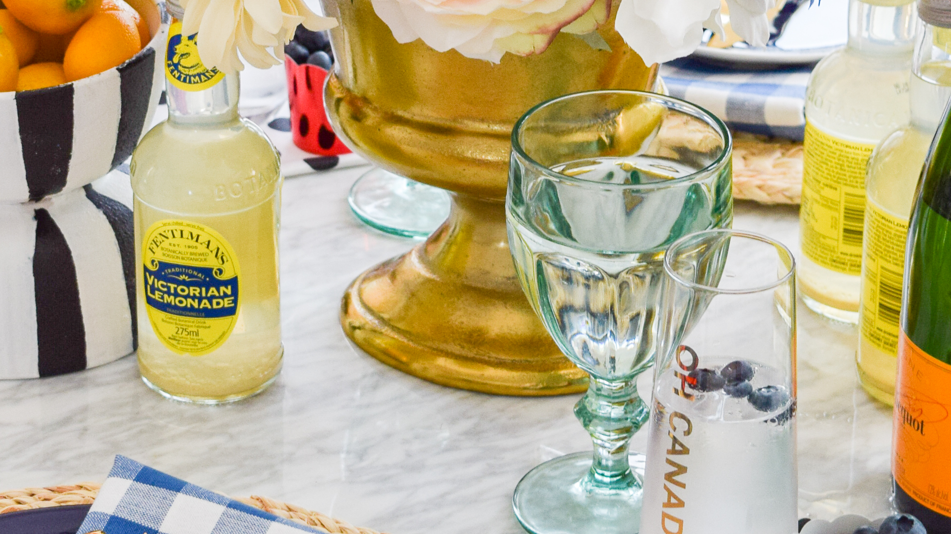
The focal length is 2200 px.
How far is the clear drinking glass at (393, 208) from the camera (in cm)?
115.6
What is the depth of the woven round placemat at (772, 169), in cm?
117.8
